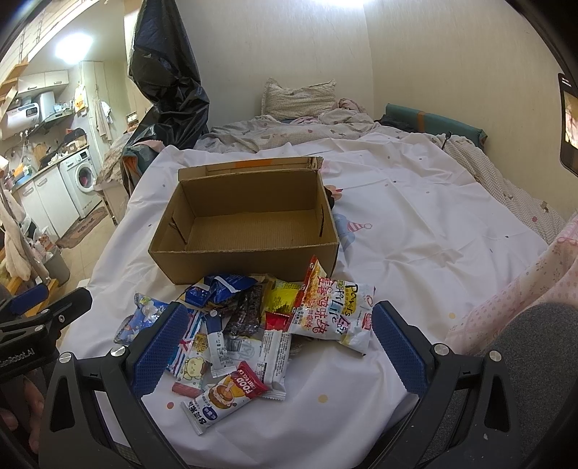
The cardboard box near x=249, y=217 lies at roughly 47.0 centimetres from the camera.
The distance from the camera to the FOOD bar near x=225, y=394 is 18.9 centimetres.
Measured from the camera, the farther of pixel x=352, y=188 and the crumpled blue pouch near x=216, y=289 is pixel x=352, y=188.
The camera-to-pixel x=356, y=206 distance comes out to 49.1 centimetres.
